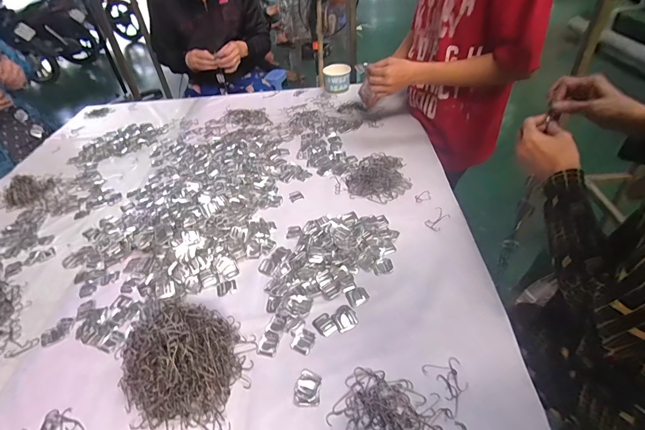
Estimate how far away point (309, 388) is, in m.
0.486
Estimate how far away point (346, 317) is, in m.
0.563
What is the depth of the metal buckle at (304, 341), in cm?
54.2
